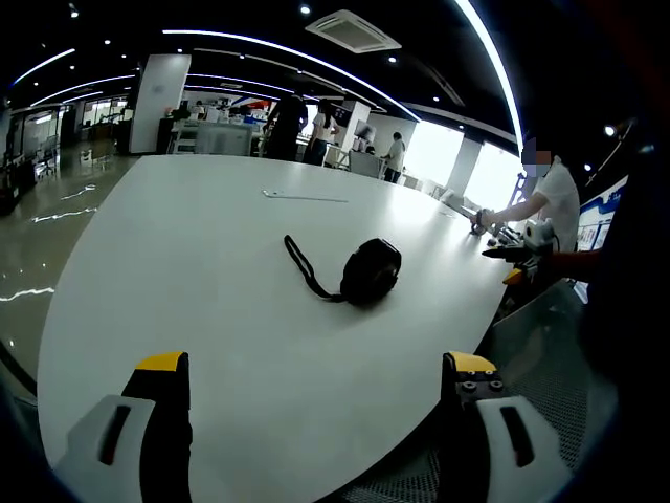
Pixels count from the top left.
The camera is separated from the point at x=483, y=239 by 45.7 in.
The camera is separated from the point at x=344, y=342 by 9.4 in.
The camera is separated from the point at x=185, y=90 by 158.8 in.
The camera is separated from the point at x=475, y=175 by 170.6 in.
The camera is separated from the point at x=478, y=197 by 171.8 in.
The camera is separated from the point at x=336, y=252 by 16.3 in.
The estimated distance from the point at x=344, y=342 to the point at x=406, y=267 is 10.6 in.
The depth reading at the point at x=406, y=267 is 17.7 in.
